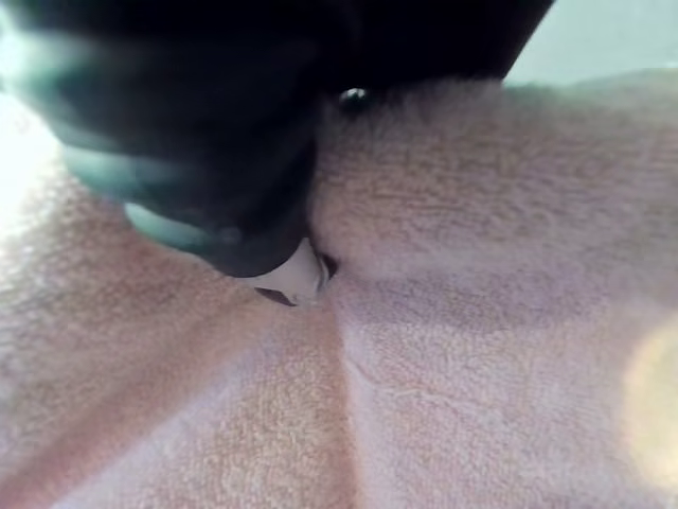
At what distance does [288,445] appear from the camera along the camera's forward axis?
10.0 centimetres

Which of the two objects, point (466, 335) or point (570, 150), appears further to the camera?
point (466, 335)

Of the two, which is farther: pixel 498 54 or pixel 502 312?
pixel 502 312

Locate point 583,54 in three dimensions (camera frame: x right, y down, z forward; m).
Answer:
(0.121, -0.102, 0.151)

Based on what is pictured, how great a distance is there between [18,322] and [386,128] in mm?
96

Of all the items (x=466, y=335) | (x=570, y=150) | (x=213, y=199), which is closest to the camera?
(x=213, y=199)

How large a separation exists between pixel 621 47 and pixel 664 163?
12.7 cm

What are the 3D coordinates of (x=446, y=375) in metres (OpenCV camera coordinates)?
(0.035, 0.033, 0.096)

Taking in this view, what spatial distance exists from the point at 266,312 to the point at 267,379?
0.071ft

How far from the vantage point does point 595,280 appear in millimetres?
89

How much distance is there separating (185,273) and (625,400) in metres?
0.132

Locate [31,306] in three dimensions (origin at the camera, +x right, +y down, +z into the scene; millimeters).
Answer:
(-67, 9, 71)

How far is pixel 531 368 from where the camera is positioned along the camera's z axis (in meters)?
0.095

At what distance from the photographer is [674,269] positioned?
0.276 feet

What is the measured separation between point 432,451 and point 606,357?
0.058 m

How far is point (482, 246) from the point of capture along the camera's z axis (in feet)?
0.275

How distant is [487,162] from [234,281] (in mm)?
74

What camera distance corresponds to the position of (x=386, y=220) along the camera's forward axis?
0.079 metres

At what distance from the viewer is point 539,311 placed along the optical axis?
0.093 meters

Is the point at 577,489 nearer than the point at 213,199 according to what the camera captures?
No

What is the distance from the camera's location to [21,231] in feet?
0.228

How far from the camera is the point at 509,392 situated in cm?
9.6

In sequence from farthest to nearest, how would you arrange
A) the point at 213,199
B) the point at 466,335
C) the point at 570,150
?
the point at 466,335
the point at 570,150
the point at 213,199
